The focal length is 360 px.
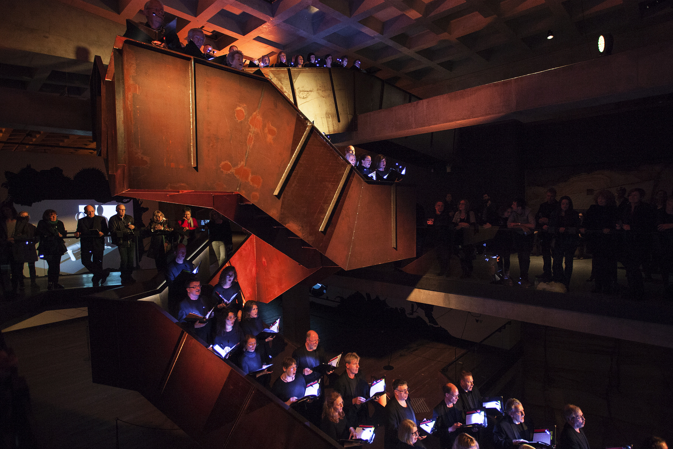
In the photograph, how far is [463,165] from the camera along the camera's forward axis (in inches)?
592

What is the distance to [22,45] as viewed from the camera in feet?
29.1

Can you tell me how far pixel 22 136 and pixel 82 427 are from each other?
1204 centimetres

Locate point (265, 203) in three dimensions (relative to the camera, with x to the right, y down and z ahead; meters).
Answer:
(-1.07, -0.32, 5.63)

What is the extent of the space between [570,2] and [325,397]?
12311mm

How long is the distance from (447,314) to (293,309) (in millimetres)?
7057

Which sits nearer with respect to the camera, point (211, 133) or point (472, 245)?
point (211, 133)

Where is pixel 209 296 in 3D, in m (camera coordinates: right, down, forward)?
(-2.54, 1.45, 7.41)

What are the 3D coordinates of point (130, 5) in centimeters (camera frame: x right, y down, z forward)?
(-530, -565, 969)

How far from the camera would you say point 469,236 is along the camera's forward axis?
7.56 metres

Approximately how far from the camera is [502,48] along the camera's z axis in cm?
1332

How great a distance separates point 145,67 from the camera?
15.0ft

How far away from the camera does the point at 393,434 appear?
17.3 ft

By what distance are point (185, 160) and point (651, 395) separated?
14.4 meters

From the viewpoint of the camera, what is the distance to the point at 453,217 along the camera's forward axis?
27.9ft

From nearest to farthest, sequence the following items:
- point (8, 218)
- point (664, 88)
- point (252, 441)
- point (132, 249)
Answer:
point (252, 441) → point (664, 88) → point (8, 218) → point (132, 249)

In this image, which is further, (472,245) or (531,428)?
(472,245)

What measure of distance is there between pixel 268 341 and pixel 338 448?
2.91 meters

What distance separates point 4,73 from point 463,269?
14.2 metres

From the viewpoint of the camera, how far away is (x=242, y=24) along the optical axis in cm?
1186

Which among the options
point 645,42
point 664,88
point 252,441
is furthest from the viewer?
point 645,42

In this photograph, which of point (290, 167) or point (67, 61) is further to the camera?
point (67, 61)

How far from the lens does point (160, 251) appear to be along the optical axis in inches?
370
